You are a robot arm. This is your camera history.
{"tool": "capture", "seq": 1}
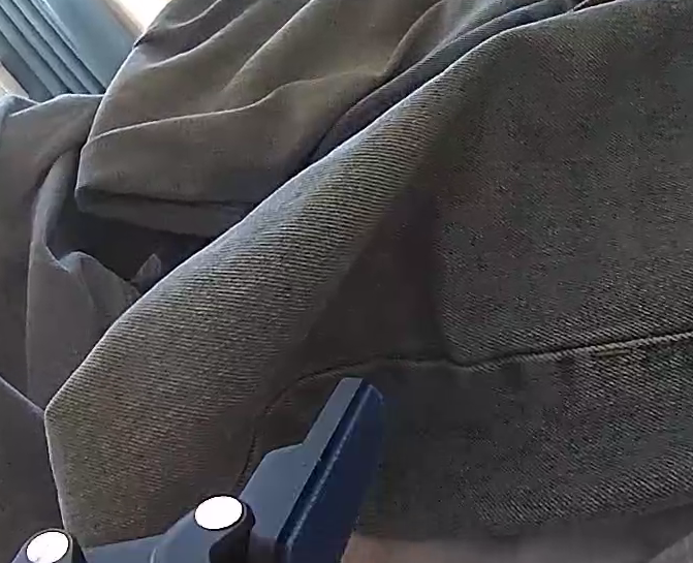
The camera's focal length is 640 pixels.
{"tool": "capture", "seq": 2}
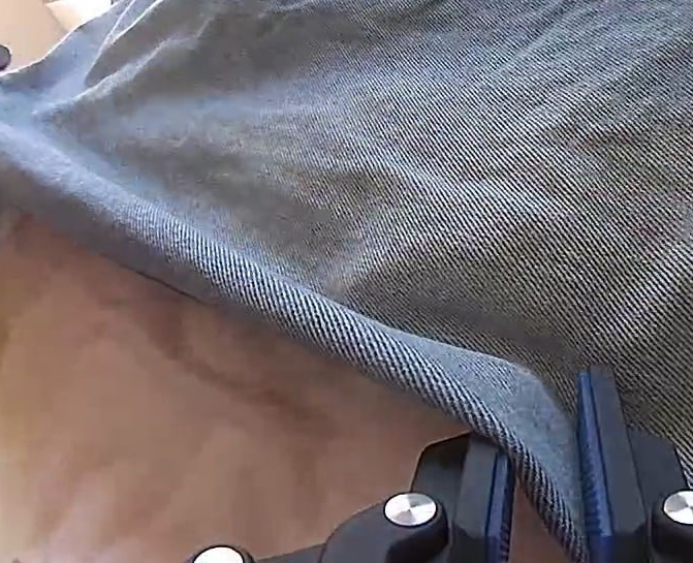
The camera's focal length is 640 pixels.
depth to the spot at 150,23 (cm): 28.6
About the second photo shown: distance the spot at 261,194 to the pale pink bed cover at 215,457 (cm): 8.0
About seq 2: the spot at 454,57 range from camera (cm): 18.1
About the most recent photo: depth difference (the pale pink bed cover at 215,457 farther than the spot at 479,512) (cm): 9.3
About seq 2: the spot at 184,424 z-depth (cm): 18.7
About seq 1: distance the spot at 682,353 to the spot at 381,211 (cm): 9.2
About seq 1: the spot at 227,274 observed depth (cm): 17.2
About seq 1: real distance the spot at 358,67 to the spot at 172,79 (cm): 12.1
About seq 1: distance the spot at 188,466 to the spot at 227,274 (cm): 5.3
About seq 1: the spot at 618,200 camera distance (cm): 17.2
